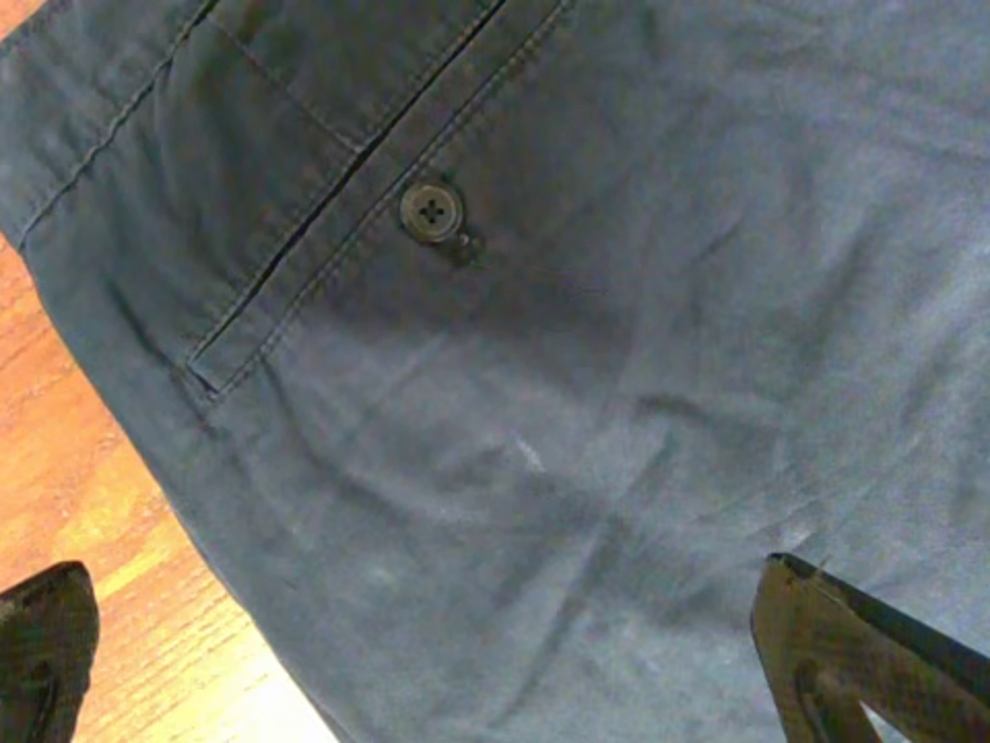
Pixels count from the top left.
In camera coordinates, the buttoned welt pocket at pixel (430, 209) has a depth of 0.165 m.
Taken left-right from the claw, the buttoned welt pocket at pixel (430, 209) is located 0.002 m to the right.
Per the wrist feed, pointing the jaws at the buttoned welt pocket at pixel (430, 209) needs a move up.
